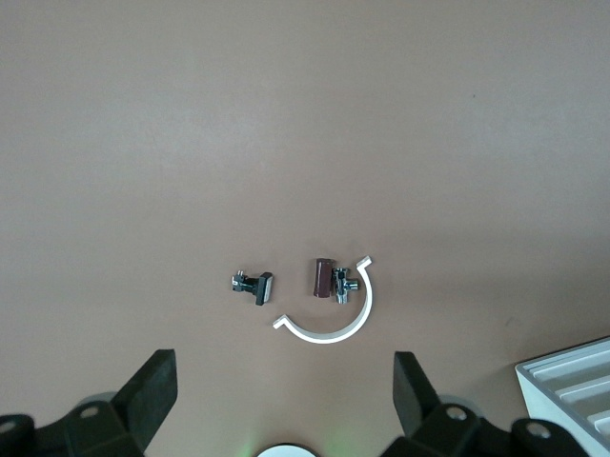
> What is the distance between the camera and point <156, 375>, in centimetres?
Its depth is about 13.0 centimetres.
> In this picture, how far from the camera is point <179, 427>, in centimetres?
It's 68.0 centimetres away.
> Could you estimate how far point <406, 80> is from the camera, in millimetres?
That's 576 millimetres.
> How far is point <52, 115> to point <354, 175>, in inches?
Looks like 19.7 inches.
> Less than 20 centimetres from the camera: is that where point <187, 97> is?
no
